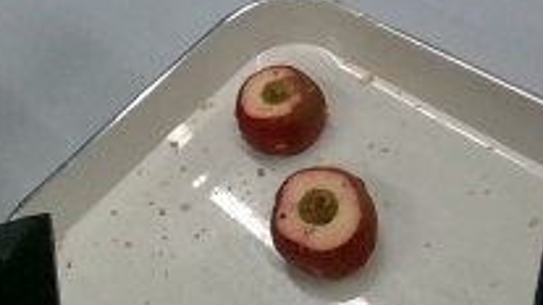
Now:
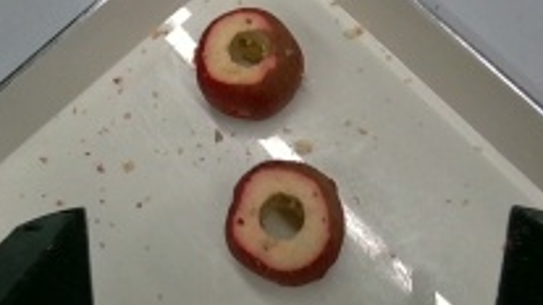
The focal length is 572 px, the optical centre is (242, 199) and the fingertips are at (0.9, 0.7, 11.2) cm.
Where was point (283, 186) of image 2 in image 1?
[317, 183]
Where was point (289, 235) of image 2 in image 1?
[326, 221]
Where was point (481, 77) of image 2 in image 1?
[480, 87]
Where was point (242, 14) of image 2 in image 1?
[270, 70]
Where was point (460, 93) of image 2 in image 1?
[464, 104]
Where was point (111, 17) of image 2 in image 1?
[167, 93]
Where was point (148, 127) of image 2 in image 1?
[200, 175]
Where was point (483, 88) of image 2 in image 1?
[484, 96]
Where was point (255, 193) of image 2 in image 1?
[293, 191]
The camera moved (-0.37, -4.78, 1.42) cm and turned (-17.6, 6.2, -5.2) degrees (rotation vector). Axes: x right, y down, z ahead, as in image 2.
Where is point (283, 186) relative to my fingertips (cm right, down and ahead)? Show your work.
In image 1: (317, 183)
Lens distortion: small
Corrected for the turn = (317, 183) rotated by (17.6, -6.2, 5.2) degrees = (266, 5)
Shift in y = 5 - 186 = -181 px
Pixels from centre = 5 - 199 = -194 px
Depth = (focal length * move down - pixels from centre * move ahead) / shift = (572 * (-4.78) - (-194) * 1.42) / (-181) = (-2734.16 - (-275.48)) / (-181) = -2458.68 / (-181) = 13.6 cm
Right of the camera = (x - centre x) * depth / focal length = (283 - 242) * 13.6 / 572 = 1.0 cm
Down from the camera = (y - centre y) * depth / focal length = (186 - 199) * 13.6 / 572 = -0.3 cm
From the fingertips = (right, down, depth) - fingertips = (1.0, -0.3, 13.6) - (0.9, 0.7, 11.2) = (0.1, -1.0, 2.4) cm
Between the fingers? no
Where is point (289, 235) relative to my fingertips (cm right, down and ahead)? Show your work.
In image 1: (326, 221)
Lens distortion: small
Corrected for the turn = (326, 221) rotated by (17.6, -6.2, 5.2) degrees = (271, 47)
Shift in y = 47 - 235 = -188 px
Pixels from centre = 47 - 199 = -152 px
Depth = (focal length * move down - pixels from centre * move ahead) / shift = (572 * (-4.78) - (-152) * 1.42) / (-188) = (-2734.16 - (-215.84)) / (-188) = -2518.32 / (-188) = 13.4 cm
Right of the camera = (x - centre x) * depth / focal length = (289 - 242) * 13.4 / 572 = 1.1 cm
Down from the camera = (y - centre y) * depth / focal length = (235 - 199) * 13.4 / 572 = 0.8 cm
From the fingertips = (right, down, depth) - fingertips = (1.1, 0.8, 13.4) - (0.9, 0.7, 11.2) = (0.2, 0.1, 2.2) cm
Between the fingers? no
